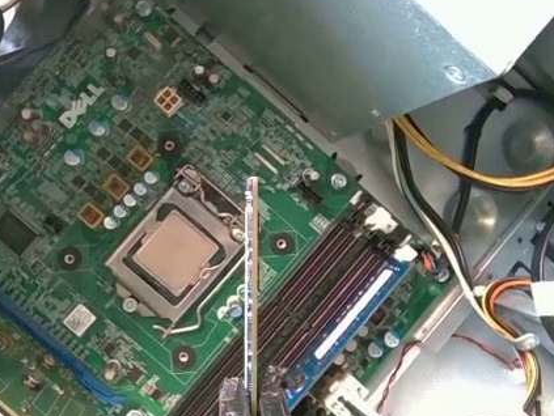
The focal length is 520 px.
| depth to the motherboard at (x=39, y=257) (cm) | 25 |
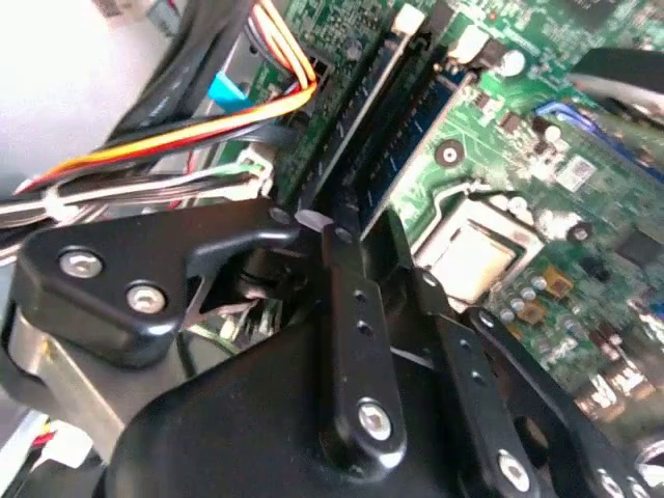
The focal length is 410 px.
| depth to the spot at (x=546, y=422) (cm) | 9 |
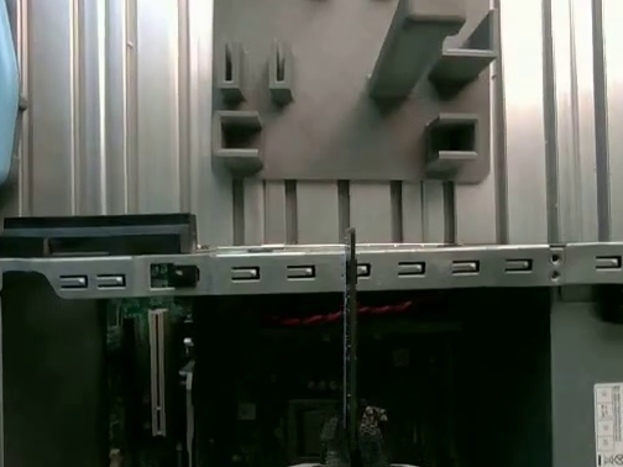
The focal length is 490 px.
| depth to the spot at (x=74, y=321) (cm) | 32 |
